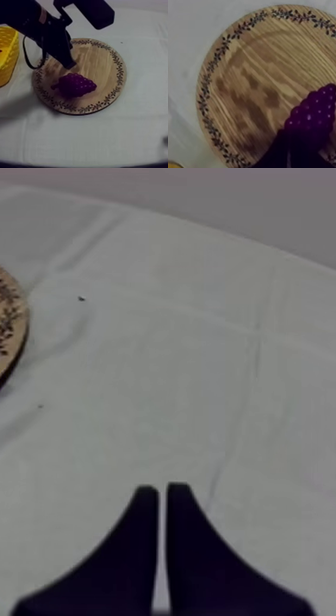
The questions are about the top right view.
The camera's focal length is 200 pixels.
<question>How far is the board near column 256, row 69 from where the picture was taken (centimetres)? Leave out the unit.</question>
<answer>36.1</answer>
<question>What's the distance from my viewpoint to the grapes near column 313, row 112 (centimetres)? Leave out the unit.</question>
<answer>30.8</answer>
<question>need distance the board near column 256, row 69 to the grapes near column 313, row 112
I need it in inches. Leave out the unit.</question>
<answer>5.0</answer>
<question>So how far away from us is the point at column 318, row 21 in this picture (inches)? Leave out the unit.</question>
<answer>13.0</answer>
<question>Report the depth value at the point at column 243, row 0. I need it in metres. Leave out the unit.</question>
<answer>0.393</answer>
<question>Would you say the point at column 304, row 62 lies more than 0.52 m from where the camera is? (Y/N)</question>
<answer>N</answer>
